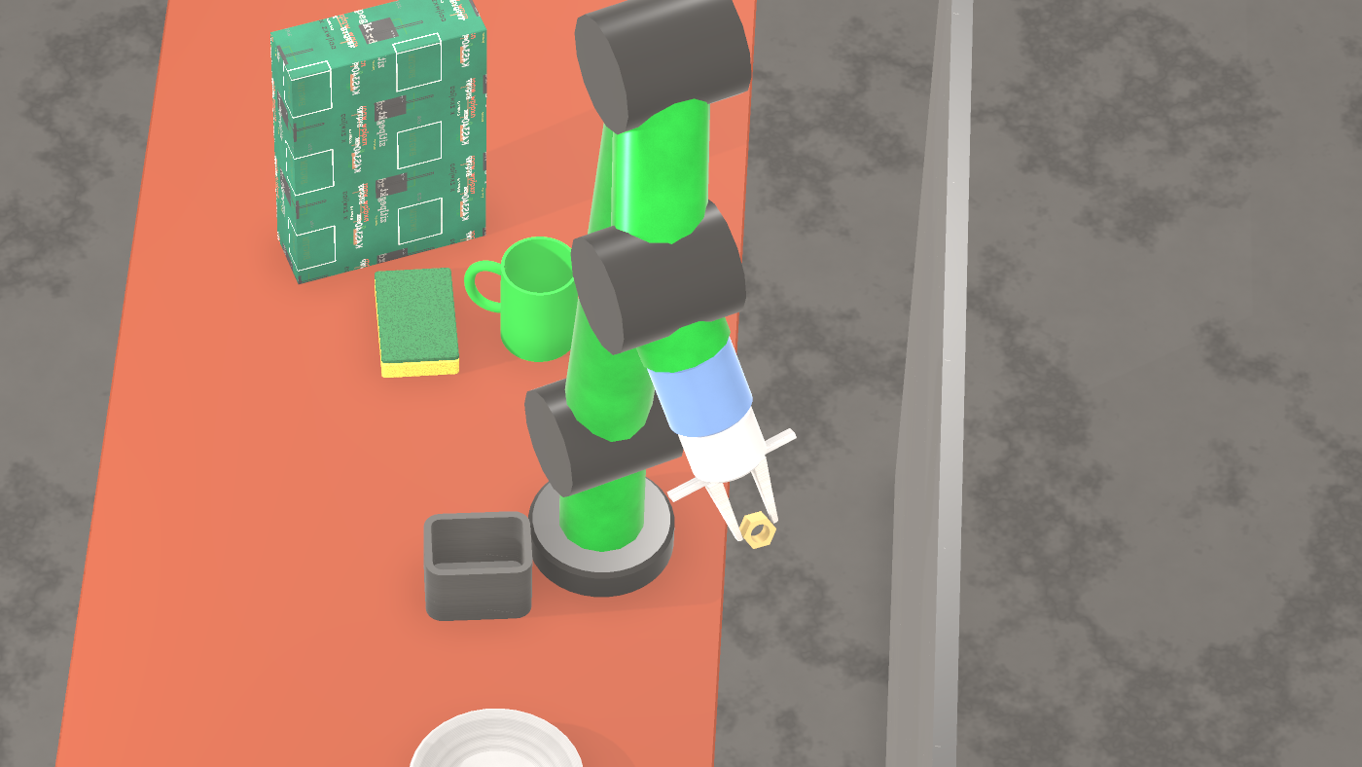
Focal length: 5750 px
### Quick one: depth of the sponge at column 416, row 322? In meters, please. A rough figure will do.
5.4 m.

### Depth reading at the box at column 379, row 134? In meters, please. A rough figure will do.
5.3 m.

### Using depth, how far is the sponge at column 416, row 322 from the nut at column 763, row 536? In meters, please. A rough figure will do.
0.7 m.

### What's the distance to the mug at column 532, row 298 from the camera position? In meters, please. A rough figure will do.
5.3 m.

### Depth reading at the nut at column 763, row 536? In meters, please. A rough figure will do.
4.8 m.

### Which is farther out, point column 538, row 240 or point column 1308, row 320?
Point column 1308, row 320.

